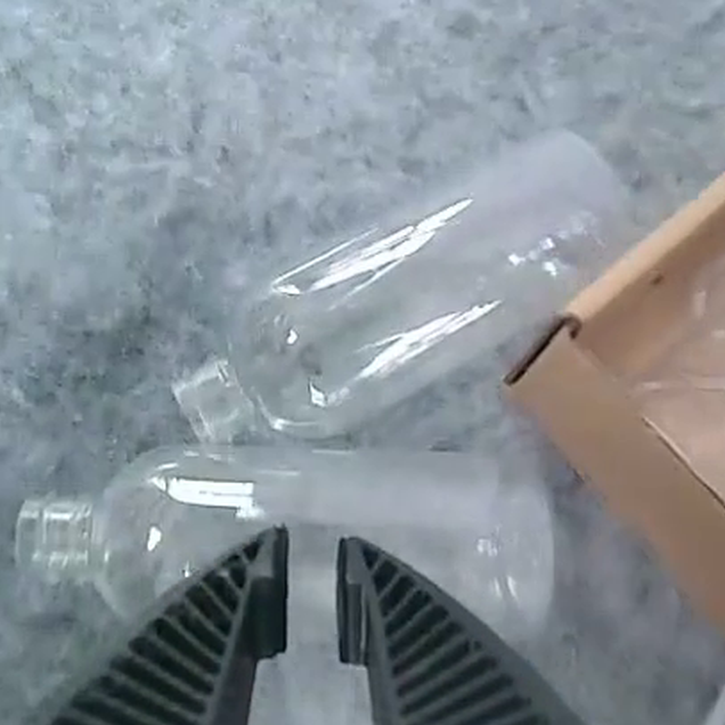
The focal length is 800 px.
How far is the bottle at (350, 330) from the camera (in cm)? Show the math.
Actual size ≈ 14.8 cm
Endpoints: (189, 419), (619, 184)
Size in the image = √((619 - 189)² + (419 - 184)²) = 490 px
Distance = focal length · actual size / size in the image = 800 · 14.8 / 490 = 24.2 cm
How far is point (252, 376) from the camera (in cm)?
21.6
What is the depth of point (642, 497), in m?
0.190
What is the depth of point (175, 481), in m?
0.203
